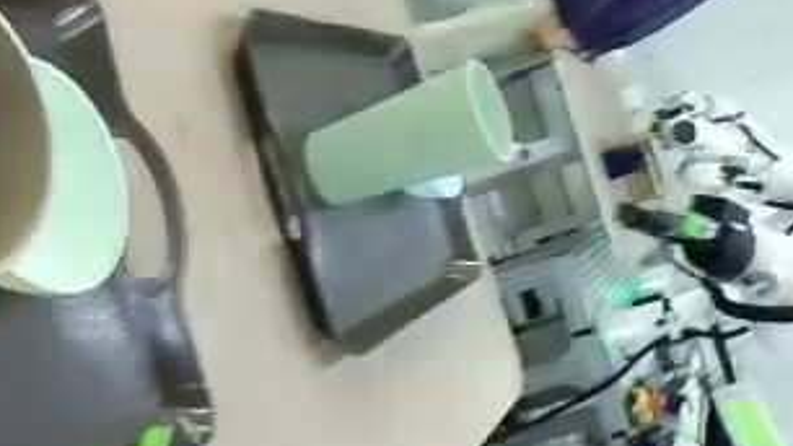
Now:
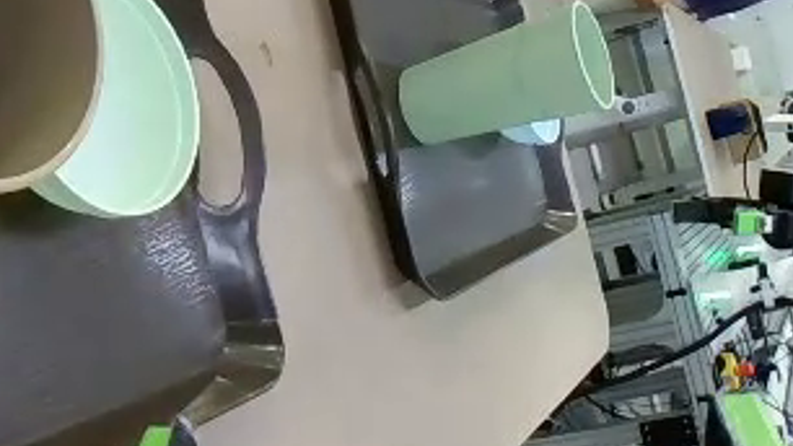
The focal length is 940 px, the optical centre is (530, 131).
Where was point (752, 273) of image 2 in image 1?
[657, 307]
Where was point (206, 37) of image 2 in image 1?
[124, 117]
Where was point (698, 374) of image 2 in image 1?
[611, 411]
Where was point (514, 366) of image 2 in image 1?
[432, 414]
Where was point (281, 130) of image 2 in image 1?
[198, 201]
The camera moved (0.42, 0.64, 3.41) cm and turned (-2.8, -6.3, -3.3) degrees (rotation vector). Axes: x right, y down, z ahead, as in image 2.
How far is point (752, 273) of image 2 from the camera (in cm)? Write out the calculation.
Same point in image 1: (657, 307)
Lens distortion: small
Corrected for the turn = (657, 307) rotated by (2.8, 6.3, 3.3) degrees = (753, 273)
Disparity in x = 753 - 752 = 1 px, too small to triangulate
Depth ~ 265.5 cm
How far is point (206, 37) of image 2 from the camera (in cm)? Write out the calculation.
Same point in image 1: (124, 117)
Lens distortion: too large to triangulate
Depth ~ 50.2 cm
